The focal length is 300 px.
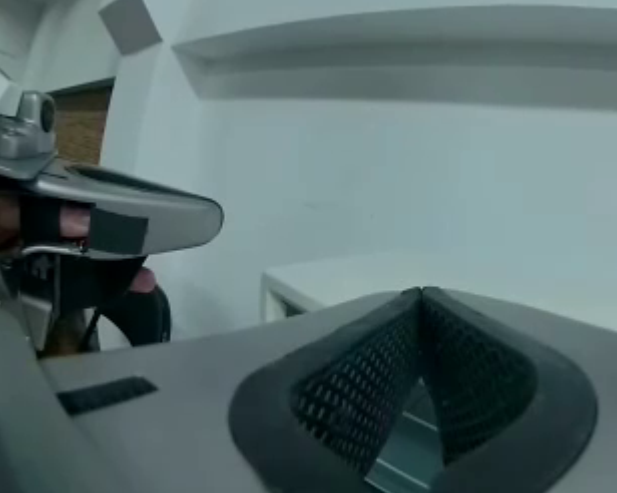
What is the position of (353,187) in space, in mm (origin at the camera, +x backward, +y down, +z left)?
(-727, -139, -104)

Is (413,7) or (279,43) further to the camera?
(279,43)

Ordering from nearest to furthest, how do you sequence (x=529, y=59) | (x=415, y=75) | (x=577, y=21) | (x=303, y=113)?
(x=577, y=21)
(x=529, y=59)
(x=415, y=75)
(x=303, y=113)

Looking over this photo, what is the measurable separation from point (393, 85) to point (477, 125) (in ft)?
0.743

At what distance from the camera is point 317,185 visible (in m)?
0.789

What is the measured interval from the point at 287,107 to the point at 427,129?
1.356 feet

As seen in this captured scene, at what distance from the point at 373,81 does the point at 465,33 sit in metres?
0.254

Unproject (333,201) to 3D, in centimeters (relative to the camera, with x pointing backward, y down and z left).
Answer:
(-76.8, -11.0, -5.9)

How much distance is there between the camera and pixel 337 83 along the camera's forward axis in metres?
0.707

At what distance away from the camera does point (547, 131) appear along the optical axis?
1.443ft

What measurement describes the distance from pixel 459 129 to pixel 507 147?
0.369 feet

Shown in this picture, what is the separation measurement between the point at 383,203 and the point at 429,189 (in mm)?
116

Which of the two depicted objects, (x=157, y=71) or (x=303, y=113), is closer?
(x=303, y=113)

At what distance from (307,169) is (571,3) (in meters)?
0.708

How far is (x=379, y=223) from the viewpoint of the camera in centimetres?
70.3

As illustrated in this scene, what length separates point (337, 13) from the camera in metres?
0.517

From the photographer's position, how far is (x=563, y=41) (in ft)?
1.171

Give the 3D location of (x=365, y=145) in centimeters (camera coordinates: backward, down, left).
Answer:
(-68.9, -23.5, -12.7)

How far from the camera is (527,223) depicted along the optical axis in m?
0.505

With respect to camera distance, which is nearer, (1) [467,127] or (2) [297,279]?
(2) [297,279]

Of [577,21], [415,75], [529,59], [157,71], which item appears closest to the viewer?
[577,21]

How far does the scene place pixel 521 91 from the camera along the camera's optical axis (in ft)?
1.479

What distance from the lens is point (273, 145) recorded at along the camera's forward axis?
33.86 inches
